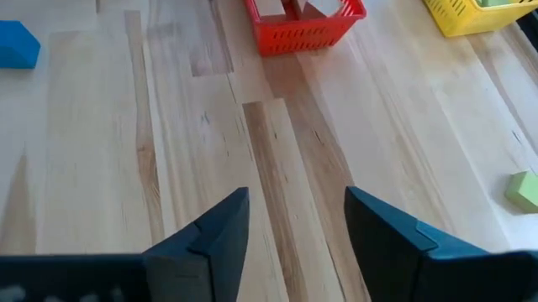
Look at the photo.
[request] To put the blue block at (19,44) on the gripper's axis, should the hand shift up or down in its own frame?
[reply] up
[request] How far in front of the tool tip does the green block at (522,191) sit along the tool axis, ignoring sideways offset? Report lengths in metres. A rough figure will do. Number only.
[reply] 0.14
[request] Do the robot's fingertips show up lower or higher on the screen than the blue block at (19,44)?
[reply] lower
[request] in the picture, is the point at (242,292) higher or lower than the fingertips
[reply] lower
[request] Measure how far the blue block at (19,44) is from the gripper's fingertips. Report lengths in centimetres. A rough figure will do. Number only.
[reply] 30
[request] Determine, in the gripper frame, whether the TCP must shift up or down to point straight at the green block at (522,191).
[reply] down
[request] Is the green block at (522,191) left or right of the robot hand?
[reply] right
